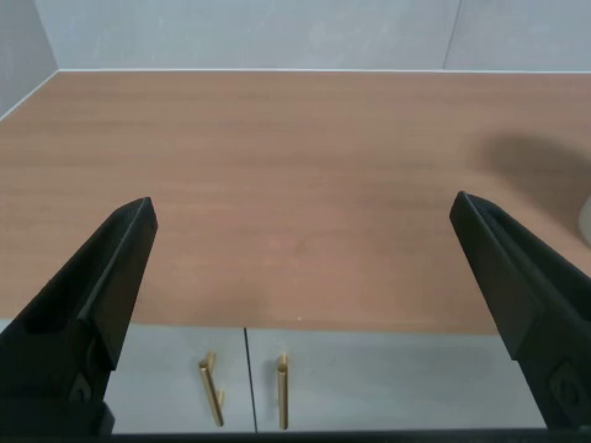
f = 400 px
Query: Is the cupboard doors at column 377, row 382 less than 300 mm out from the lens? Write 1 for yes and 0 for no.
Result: 0
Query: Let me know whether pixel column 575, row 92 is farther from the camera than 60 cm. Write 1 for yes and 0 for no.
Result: 1
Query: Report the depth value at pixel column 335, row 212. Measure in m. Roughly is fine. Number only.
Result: 0.47
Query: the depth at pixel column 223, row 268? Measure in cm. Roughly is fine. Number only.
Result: 39
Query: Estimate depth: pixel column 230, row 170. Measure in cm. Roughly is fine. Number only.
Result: 53
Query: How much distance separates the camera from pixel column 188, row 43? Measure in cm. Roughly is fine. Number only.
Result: 78
